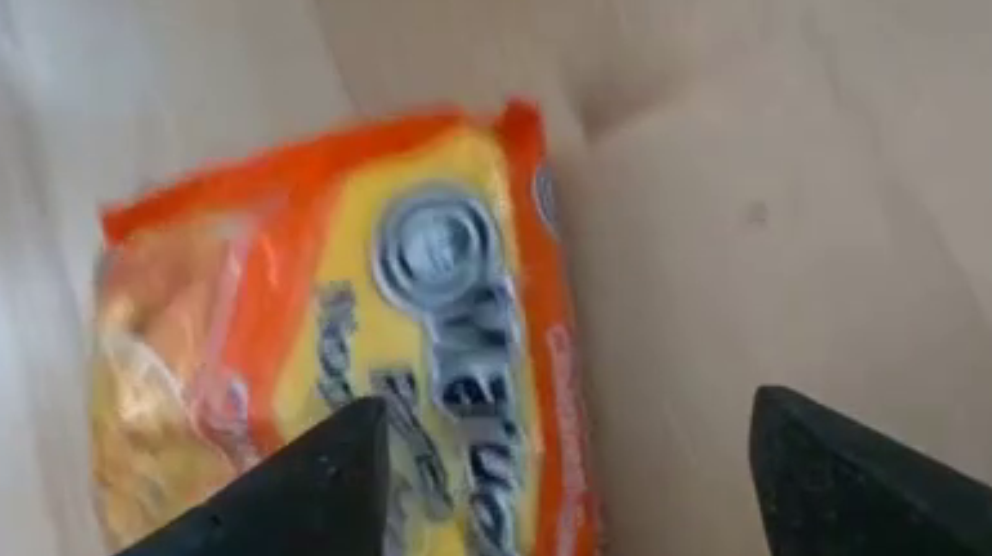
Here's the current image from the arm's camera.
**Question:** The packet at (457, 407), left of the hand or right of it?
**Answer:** Left.

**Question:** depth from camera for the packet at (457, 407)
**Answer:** 5.5 in.

